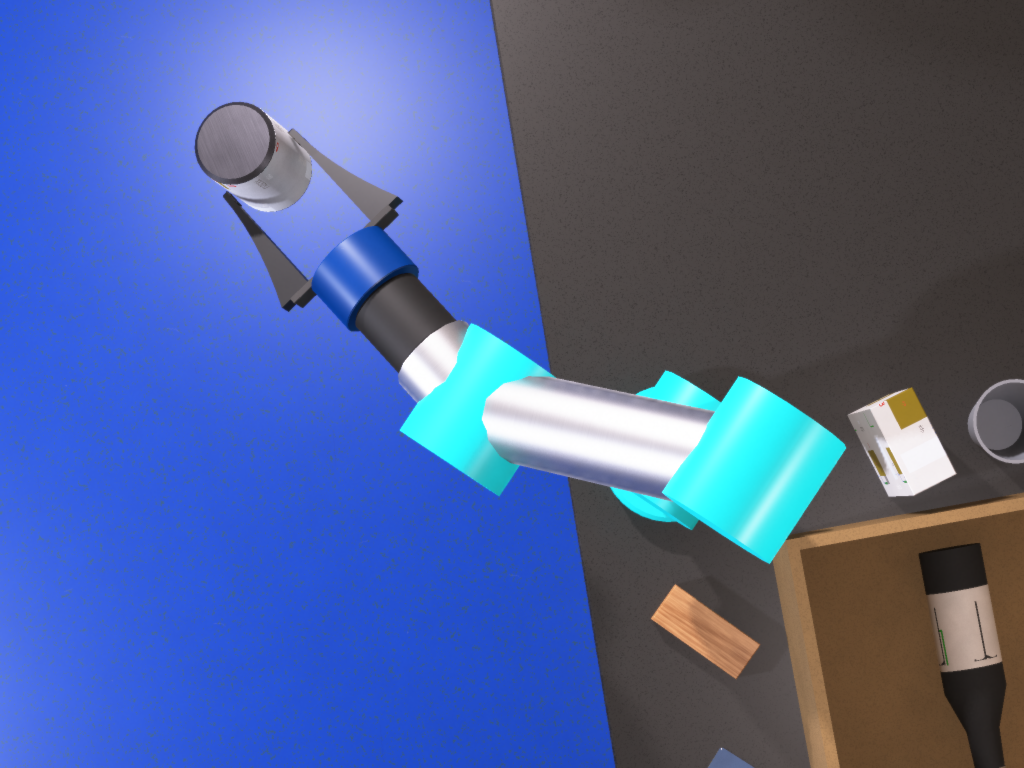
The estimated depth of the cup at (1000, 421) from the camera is 9 ft.
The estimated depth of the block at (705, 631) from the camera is 9 ft.
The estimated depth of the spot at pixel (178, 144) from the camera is 12 ft.
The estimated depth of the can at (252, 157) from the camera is 8 ft.
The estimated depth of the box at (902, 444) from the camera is 9 ft.
